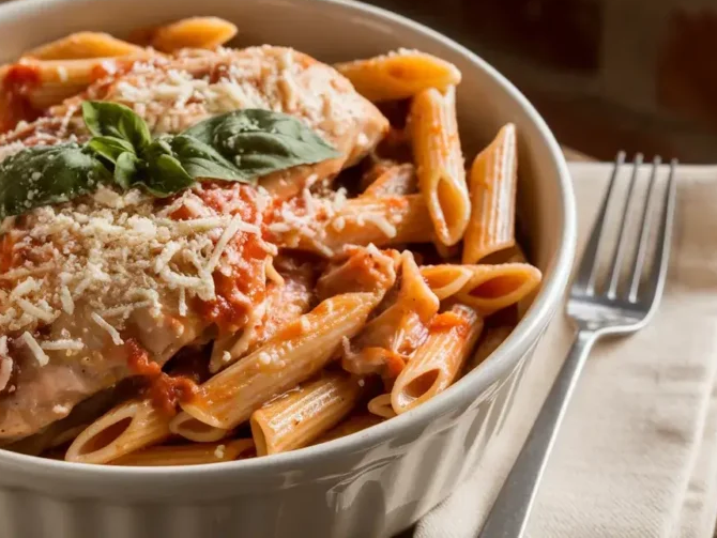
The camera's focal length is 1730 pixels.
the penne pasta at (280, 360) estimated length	6 centimetres
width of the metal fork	2 centimetres
